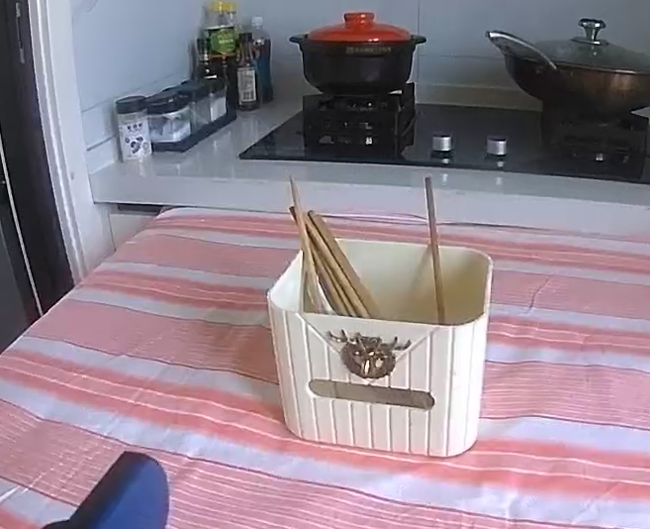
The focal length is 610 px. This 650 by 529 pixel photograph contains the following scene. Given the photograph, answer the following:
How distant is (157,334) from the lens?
25.05 inches

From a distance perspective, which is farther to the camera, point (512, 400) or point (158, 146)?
point (158, 146)

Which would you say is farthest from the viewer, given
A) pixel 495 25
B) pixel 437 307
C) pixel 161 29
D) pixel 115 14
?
pixel 495 25

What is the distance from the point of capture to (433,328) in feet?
1.33

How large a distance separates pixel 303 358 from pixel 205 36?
102.7 cm

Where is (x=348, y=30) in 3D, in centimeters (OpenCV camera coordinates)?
(3.4, -42.5, 105.0)

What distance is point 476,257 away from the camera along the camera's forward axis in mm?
500

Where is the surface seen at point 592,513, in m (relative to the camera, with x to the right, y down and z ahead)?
(0.189, 0.182, 0.384)

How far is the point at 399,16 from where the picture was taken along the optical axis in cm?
127.9

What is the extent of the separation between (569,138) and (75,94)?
0.83m

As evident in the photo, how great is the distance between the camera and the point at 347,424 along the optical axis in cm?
46.6

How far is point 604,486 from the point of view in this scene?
0.40m

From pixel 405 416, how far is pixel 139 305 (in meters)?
0.38

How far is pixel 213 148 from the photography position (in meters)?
1.07

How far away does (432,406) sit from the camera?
0.43 m

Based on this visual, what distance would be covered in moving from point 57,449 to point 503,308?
0.47 m

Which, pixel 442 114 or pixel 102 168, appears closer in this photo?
pixel 102 168

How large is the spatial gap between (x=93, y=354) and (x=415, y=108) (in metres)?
0.83

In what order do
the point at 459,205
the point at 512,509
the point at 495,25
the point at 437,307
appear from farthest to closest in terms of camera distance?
the point at 495,25 → the point at 459,205 → the point at 437,307 → the point at 512,509

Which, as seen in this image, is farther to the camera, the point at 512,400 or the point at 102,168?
the point at 102,168

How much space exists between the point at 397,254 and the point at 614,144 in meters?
0.62

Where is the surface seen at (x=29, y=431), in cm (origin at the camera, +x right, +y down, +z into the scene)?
(-27.9, 15.0, 50.3)

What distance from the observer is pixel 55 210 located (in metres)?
0.96
